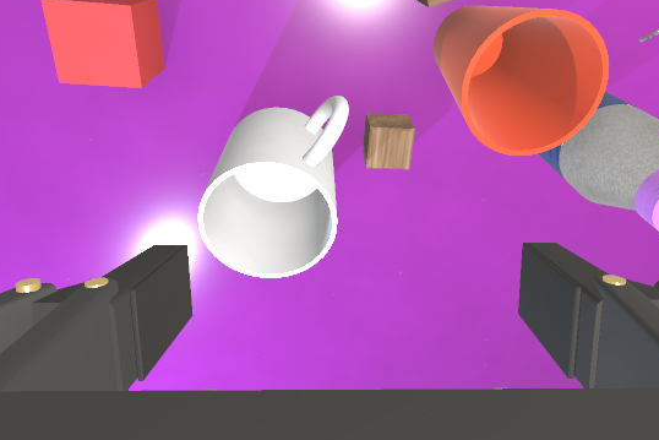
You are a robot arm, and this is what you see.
(1) Sideways, where's the bottle compared to the fingertips in inches? Answer in JSON. Positive means left.
Solution: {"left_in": -5.2}
(2) from the fingertips, is the block at (387, 141) under 4.1 inches away
Answer in JSON.
Solution: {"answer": false}
(3) Which direction and how far sideways to align the fingertips with the spot at pixel (165, 113) in inches? Answer in JSON. Positive means left.
Solution: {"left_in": 5.3}
(4) What's the forward offset of the mug at (274, 202) from the fingertips along the tool axis in inches? Answer in JSON.
Solution: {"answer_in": 8.6}
(5) How far away is the cube at (104, 38) from the hand's fingertips in inches? Answer in JSON.
Solution: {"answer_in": 8.4}
(6) how far to strafe and how far to raise or lower to aim at the cup at (522, 74)
(Unit: inches) Answer in JSON. Count left and up as positive.
Solution: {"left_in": -4.2, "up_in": 2.8}
